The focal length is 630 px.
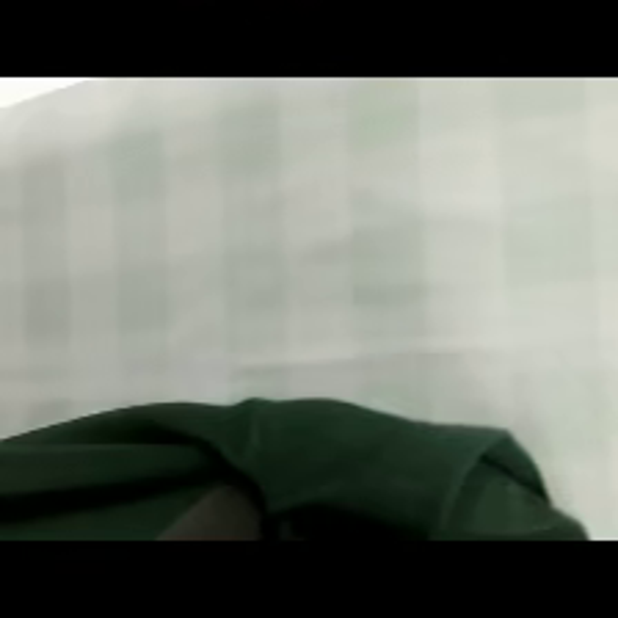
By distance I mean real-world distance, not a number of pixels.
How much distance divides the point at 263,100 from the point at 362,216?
98 millimetres

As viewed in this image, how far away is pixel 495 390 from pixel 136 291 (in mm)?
223

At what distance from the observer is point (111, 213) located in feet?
1.361

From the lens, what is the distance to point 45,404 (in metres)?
0.428

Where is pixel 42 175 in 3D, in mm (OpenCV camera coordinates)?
(-157, -118, 442)

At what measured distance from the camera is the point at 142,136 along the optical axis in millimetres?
409

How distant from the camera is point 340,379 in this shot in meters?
0.342

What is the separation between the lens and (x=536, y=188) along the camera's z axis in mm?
312

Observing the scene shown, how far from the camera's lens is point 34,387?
0.432 metres

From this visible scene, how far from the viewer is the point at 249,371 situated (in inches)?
14.41

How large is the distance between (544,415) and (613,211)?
0.331 feet

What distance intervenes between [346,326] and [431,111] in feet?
0.405

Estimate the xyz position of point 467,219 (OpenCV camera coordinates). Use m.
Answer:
(0.102, -0.064, 0.324)

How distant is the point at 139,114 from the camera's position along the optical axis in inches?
16.20

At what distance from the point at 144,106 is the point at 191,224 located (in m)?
0.090

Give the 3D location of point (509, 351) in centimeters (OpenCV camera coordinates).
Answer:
(11.8, 0.4, 30.9)

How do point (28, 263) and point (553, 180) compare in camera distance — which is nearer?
point (553, 180)

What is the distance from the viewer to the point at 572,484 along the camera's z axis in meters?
0.293

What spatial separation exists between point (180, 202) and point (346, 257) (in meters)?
0.115

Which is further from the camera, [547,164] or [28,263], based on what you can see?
[28,263]
